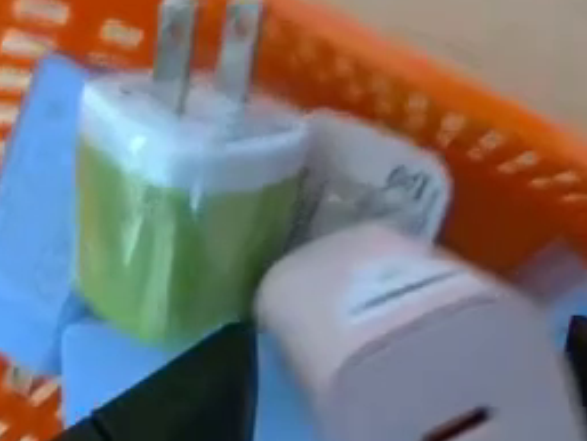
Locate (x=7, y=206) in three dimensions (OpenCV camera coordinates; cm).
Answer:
(-5.1, -0.2, 13.7)

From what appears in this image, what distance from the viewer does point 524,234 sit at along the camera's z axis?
6.33 inches

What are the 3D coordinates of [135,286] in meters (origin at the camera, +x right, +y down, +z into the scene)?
(-0.023, 0.010, 0.111)

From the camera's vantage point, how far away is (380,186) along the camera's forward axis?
0.12 metres

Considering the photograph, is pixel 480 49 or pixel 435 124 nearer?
pixel 435 124

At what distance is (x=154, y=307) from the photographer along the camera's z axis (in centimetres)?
11.1

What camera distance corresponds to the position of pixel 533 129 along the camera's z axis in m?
0.11

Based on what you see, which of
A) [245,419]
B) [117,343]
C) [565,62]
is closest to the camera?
[245,419]

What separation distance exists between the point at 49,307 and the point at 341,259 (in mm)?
64

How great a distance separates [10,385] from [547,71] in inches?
5.23

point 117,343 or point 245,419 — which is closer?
point 245,419

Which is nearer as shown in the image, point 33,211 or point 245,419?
point 245,419

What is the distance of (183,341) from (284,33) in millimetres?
51

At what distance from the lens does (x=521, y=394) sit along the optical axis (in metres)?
0.08

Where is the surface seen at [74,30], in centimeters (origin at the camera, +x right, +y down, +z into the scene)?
(-4.0, -3.5, 14.0)

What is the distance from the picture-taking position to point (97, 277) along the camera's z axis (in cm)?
11.6

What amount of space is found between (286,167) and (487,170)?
64 millimetres

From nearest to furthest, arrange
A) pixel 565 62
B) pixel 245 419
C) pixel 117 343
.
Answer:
pixel 245 419 < pixel 117 343 < pixel 565 62

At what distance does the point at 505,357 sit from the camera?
81mm

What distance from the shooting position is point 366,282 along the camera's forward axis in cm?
9.1

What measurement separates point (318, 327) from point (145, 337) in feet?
0.12

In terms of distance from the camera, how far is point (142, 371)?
12.4 centimetres
